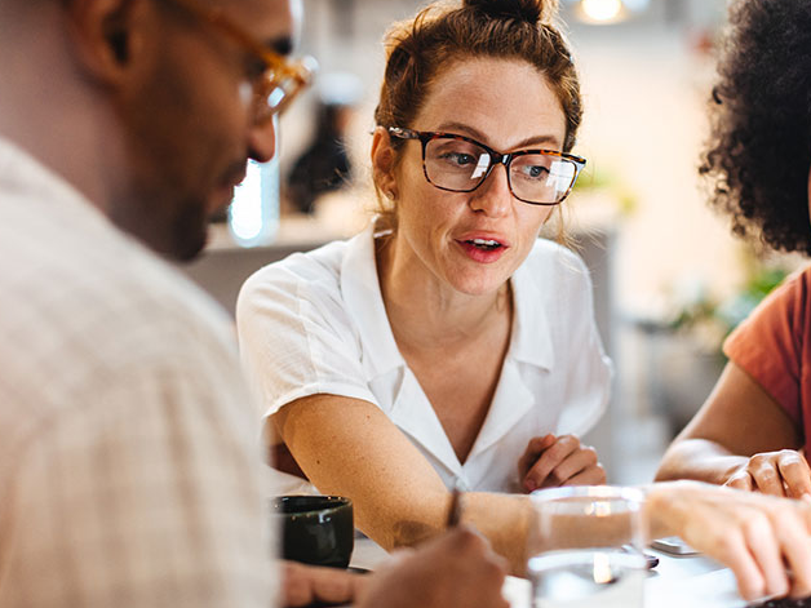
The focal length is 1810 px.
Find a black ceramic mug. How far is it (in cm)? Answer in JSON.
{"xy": [314, 528], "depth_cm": 123.0}
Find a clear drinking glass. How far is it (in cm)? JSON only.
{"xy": [586, 584], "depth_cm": 107.6}
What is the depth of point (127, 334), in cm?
89.2
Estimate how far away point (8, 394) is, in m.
0.877
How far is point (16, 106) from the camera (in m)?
0.992
